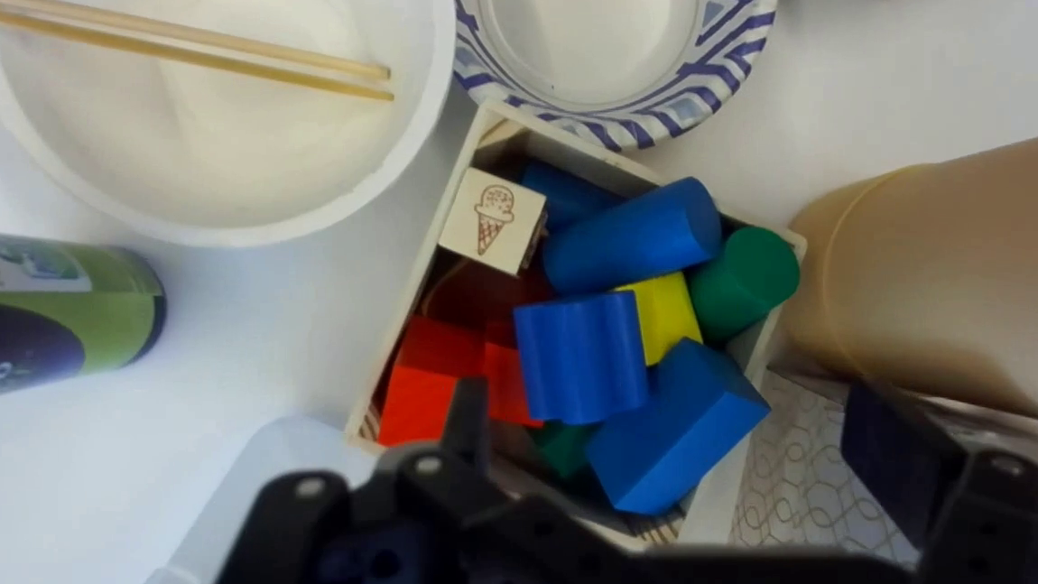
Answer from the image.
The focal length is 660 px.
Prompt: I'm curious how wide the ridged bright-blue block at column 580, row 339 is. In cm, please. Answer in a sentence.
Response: A grasp on the ridged bright-blue block at column 580, row 339 requires a jaw opening of about 4.4cm.

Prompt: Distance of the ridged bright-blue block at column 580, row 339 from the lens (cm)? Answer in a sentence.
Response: In camera coordinates, the ridged bright-blue block at column 580, row 339 has a depth of 22.9cm.

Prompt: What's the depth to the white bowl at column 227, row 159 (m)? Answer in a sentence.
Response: Looking through the camera, the white bowl at column 227, row 159 is about 0.270m away.

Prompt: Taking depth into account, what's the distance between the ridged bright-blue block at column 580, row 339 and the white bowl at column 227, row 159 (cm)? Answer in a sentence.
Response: Going straight from the ridged bright-blue block at column 580, row 339 to the white bowl at column 227, row 159 covers 16.4cm.

